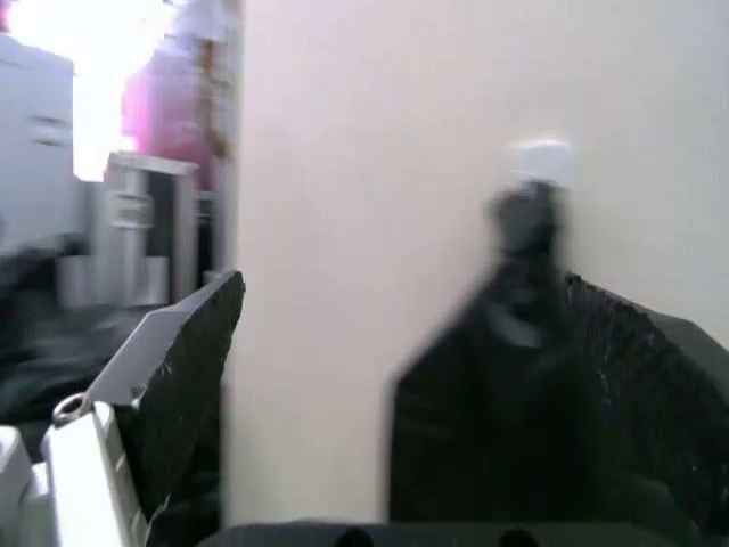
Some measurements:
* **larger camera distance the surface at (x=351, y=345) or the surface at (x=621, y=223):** The surface at (x=351, y=345).
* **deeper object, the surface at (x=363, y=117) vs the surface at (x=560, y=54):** The surface at (x=363, y=117).
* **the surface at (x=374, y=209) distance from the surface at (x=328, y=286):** 0.118 m.
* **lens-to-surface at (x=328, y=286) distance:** 0.557 m.
